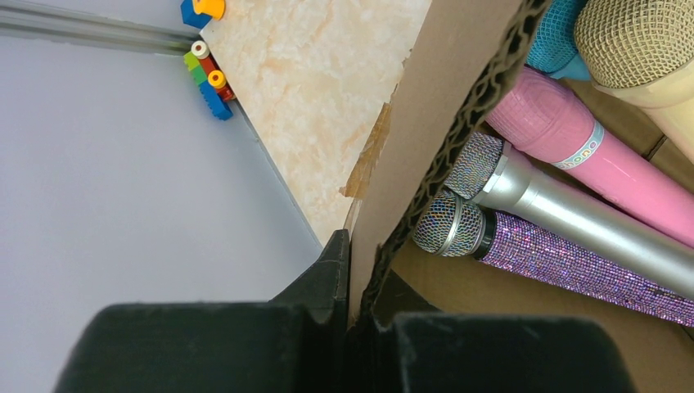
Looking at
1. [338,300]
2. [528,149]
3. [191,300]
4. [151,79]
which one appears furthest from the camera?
[151,79]

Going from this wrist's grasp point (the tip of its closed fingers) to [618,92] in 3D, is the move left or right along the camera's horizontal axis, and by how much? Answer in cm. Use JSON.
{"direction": "right", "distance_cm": 12.3}

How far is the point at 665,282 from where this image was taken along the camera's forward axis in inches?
9.49

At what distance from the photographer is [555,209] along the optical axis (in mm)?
233

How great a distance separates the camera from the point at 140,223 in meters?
0.43

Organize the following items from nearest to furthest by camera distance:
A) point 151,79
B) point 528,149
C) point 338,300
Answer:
point 338,300 < point 528,149 < point 151,79

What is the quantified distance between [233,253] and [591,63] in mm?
461

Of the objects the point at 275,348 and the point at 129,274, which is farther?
the point at 129,274

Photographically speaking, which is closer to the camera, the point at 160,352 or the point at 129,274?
the point at 160,352

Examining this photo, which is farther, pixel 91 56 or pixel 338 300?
pixel 91 56

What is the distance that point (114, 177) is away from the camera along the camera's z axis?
0.44 metres

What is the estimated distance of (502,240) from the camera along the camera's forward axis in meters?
0.25

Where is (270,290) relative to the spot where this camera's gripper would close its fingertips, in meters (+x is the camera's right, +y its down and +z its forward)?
(-0.119, 0.116, 0.360)

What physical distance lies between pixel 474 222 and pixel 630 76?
0.12 metres

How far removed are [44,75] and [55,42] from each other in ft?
0.21

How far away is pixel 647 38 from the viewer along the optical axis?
0.14m

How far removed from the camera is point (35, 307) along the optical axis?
32.9 centimetres

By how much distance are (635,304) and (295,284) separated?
0.953 feet

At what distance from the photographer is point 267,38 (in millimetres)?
510

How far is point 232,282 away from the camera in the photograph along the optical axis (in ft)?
1.56

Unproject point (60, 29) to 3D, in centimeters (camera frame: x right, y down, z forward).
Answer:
(-39.5, -22.5, 47.2)

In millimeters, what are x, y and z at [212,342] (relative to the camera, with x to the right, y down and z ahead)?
(-13, 13, 31)

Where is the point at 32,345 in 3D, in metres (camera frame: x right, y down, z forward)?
(-0.289, 0.134, 0.315)

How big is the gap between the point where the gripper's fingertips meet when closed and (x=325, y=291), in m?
0.06

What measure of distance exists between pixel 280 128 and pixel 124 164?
0.693ft

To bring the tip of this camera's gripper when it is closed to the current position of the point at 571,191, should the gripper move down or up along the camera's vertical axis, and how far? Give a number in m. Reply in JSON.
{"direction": "up", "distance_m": 0.023}

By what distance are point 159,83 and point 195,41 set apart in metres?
0.09
